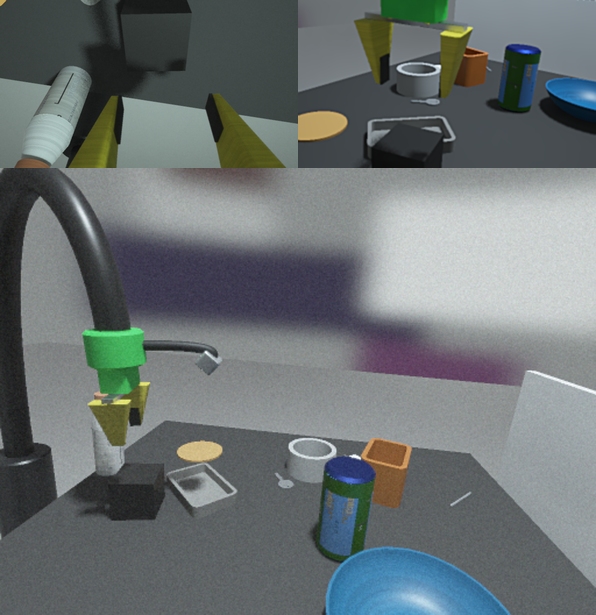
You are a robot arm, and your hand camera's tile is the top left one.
### What is the direct line distance between pixel (178,126) and the block at pixel (156,34)? Report lengths in mm.
About 1306 mm.

### What is the direct line distance between the bottle at pixel (55,119) and pixel (247,14)? Report lengths in mm.
About 237 mm.

### What is the direct line distance between pixel (181,118) and pixel (66,59)? Report lengths in mm.
About 1178 mm.

### What is the direct line distance between pixel (296,132) and pixel (32,15)? Report lengths in mm.
About 1777 mm.

